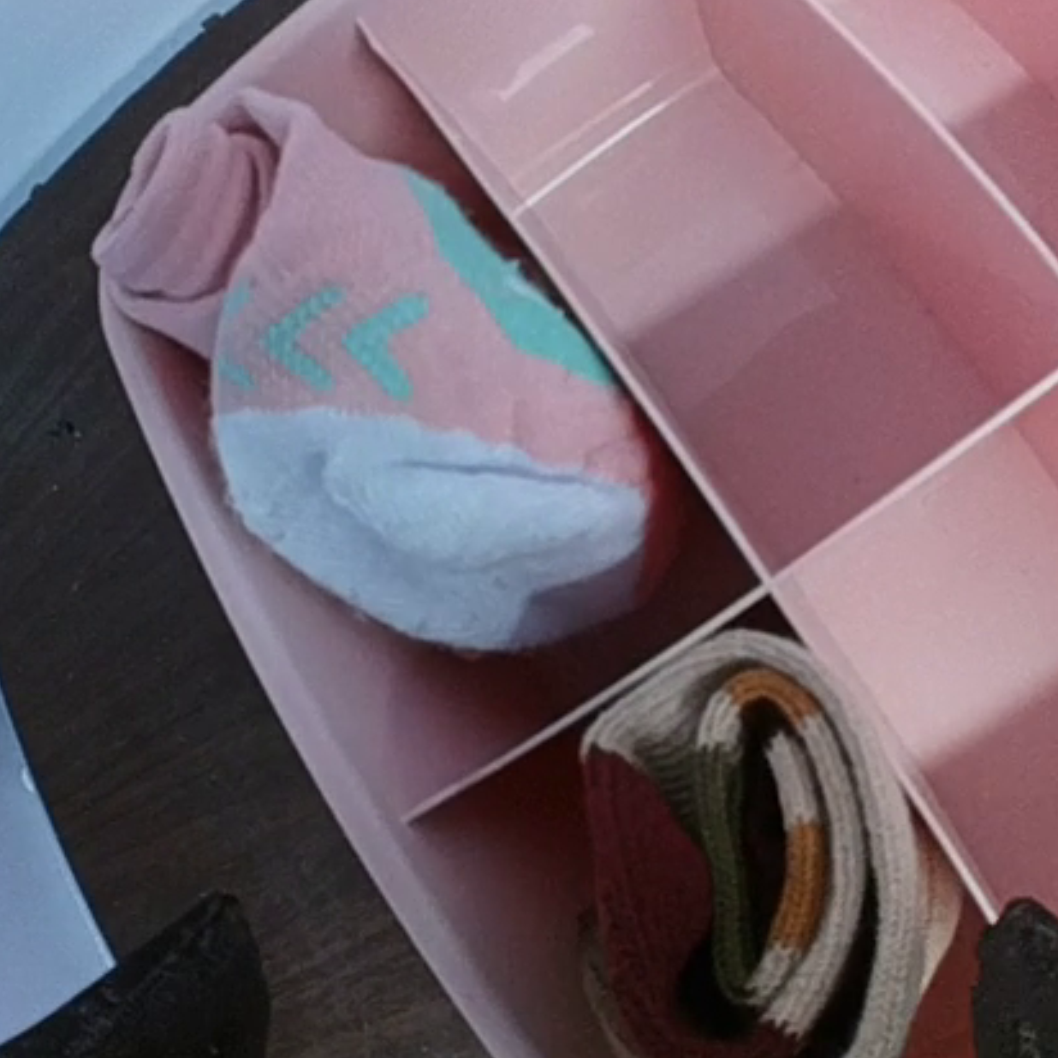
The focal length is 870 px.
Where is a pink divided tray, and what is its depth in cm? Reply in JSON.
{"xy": [846, 309], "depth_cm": 17.8}
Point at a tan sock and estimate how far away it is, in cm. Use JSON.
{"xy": [771, 900], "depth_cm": 9.4}
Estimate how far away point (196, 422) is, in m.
0.12
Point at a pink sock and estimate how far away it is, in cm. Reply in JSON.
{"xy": [409, 427], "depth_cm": 10.7}
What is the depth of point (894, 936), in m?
0.08
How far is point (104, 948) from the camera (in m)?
0.22
